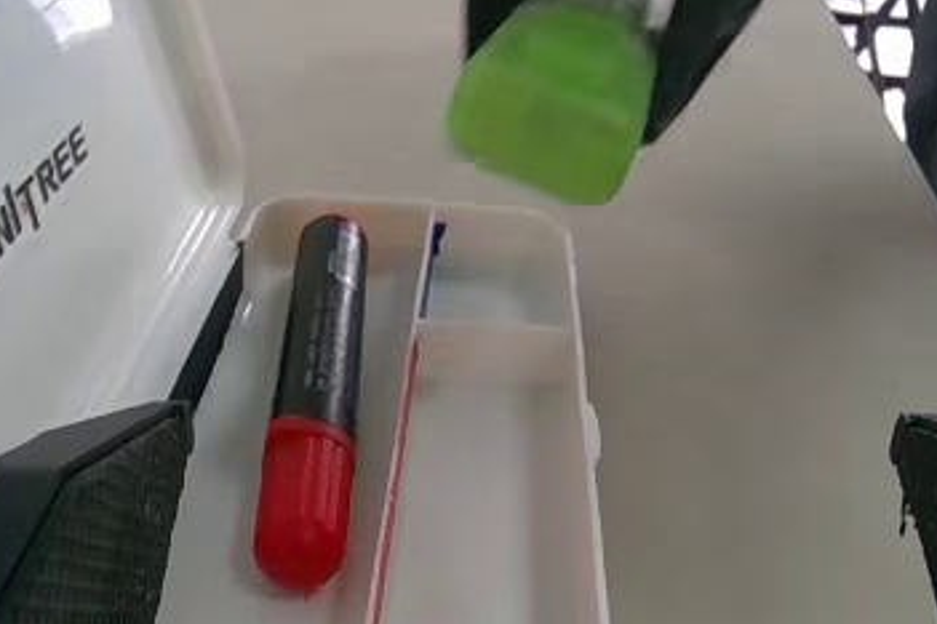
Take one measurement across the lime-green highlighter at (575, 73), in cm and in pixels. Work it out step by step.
Actual size ≈ 3.1 cm
Opposite edges: (489, 39), (648, 103)
Size in pixels = √((648 - 489)² + (103 - 39)²) = 171 px
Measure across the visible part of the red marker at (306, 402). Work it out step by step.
Actual size ≈ 1.6 cm
Opposite edges: (276, 399), (356, 409)
Size in pixels = √((356 - 276)² + (409 - 399)²) = 81 px
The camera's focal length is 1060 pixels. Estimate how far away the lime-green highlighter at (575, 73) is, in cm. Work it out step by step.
Distance = focal length × actual size / size in pixels = 1060 × 3.1 / 171 = 19.2 cm
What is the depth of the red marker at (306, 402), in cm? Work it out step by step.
Distance = focal length × actual size / size in pixels = 1060 × 1.6 / 81 = 20.9 cm
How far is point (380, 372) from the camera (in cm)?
24.4
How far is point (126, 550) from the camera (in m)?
0.09
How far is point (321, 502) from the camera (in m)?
0.20
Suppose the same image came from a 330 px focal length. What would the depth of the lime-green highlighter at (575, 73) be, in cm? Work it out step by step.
Distance = focal length × actual size / size in pixels = 330 × 3.1 / 171 = 6.0 cm
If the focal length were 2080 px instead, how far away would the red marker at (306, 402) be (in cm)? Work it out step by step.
Distance = focal length × actual size / size in pixels = 2080 × 1.6 / 81 = 41.1 cm
